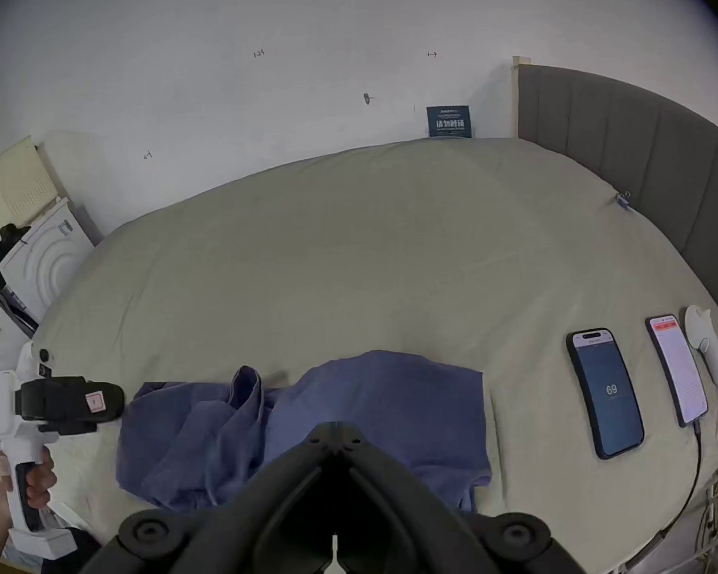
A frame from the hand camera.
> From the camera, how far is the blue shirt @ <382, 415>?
19 cm
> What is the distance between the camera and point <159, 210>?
101 cm
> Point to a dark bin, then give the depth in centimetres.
not in frame
